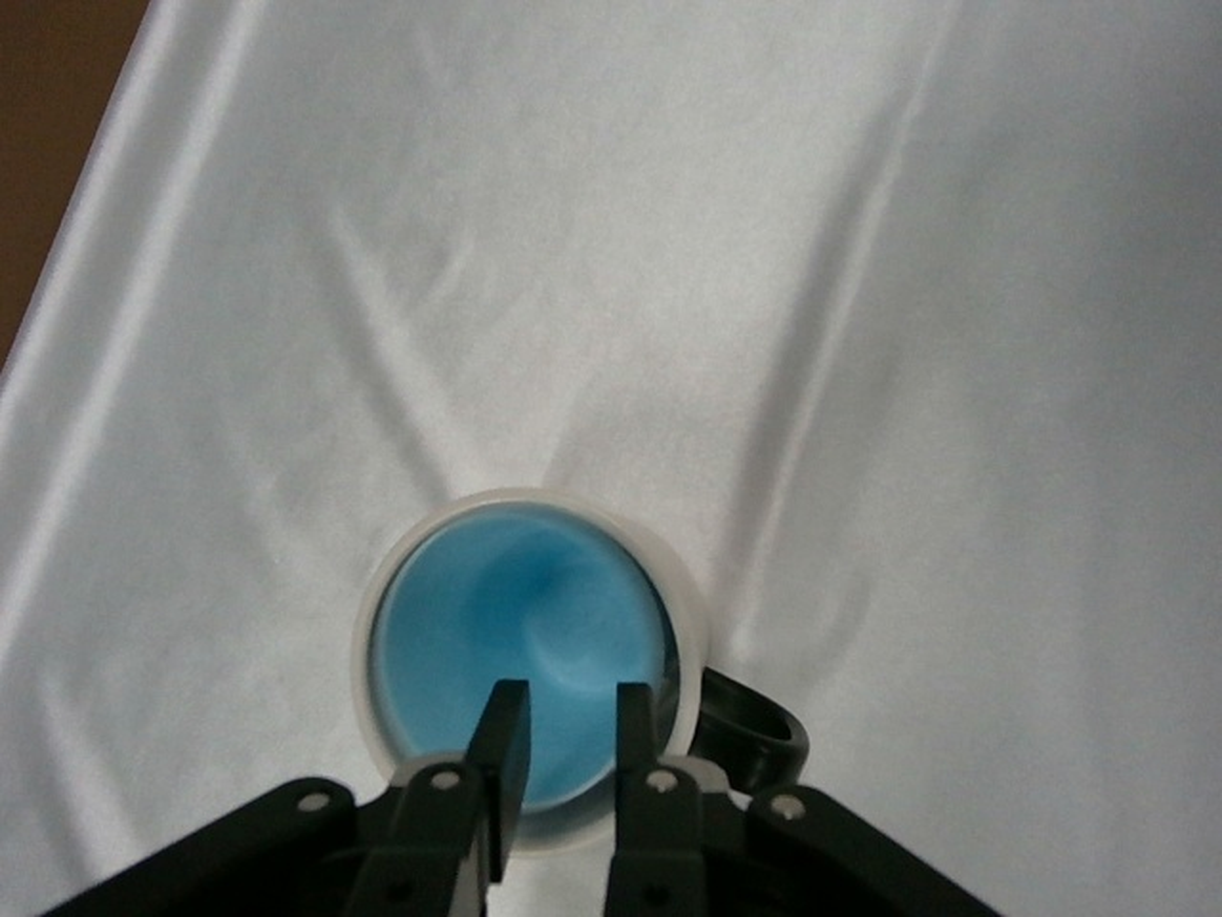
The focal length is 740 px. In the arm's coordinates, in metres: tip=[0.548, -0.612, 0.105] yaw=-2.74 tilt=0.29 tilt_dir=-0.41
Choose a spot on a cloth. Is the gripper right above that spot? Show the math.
Cloth: pixel (829, 287)
Spot straight below the gripper: (649, 671)
Offset right in the image ≈ 0.070 m
Offset up in the image ≈ 0.137 m
Image right, in the arm's axes = (cos(yaw), sin(yaw)) = (cos(-2.74), sin(-2.74)) = (-0.920, -0.391)
Image up, in the arm's axes = (-sin(yaw), cos(yaw)) = (0.391, -0.920)
Move = offset right × image right + offset up × image up = 0.070 × (-0.920, -0.391) + 0.137 × (0.391, -0.920) = (-0.011, -0.153) m
Goal = tip + move = (0.548, -0.612) + (-0.011, -0.153) = (0.537, -0.765) m
Length of the move = √((-0.011)² + (-0.153)²) = 0.153 m
Lined up (within 0.02 m)? 0.153 ≥ 0.02, so no
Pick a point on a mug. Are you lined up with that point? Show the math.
Mug: pixel (527, 583)
Spot straight below the gripper: (649, 671)
Offset right in the image ≈ -0.037 m
Offset up in the image ≈ 0.033 m
Image right, in the arm's axes = (cos(yaw), sin(yaw)) = (cos(-2.74), sin(-2.74)) = (-0.920, -0.391)
Image up, in the arm's axes = (-sin(yaw), cos(yaw)) = (0.391, -0.920)
Move = offset right × image right + offset up × image up = -0.037 × (-0.920, -0.391) + 0.033 × (0.391, -0.920) = (0.047, -0.016) m
Goal = tip + move = (0.548, -0.612) + (0.047, -0.016) = (0.595, -0.628) m
Length of the move = √(0.047² + (-0.016)²) = 0.050 m
Lined up (within 0.02 m)? 0.050 ≥ 0.02, so no
